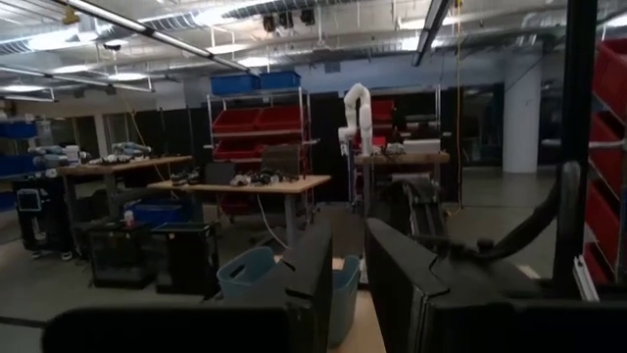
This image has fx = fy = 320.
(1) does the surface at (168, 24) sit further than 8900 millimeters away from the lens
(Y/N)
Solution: N.
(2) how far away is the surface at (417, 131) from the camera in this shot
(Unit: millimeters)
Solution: I'd say 3489 millimeters.
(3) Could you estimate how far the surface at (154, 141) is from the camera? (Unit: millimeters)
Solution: It's 4729 millimeters away.
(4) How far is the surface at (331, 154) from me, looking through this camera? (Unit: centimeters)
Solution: It's 380.2 centimeters away.
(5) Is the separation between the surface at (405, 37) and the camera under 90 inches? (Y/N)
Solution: N.
